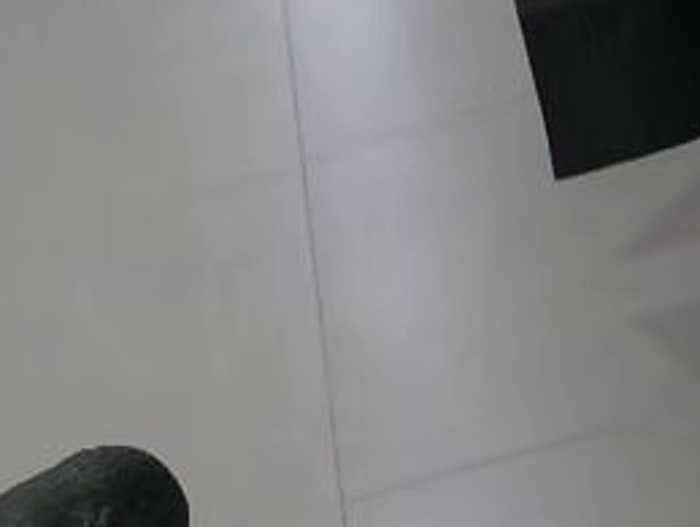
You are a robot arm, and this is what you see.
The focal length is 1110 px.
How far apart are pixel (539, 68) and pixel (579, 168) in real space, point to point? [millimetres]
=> 125
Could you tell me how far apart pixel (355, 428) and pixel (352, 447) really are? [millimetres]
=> 23
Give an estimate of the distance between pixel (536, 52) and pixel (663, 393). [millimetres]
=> 342
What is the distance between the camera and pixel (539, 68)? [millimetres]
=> 921
